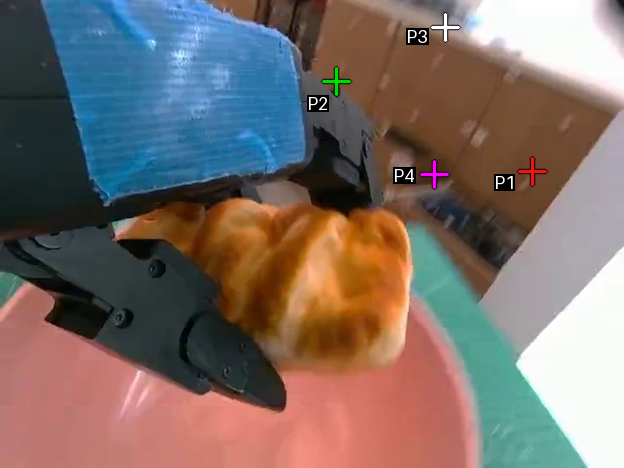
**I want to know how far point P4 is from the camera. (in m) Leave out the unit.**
1.76

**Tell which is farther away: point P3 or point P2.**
point P2

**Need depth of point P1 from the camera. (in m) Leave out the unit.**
1.48

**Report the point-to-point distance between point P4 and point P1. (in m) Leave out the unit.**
0.41

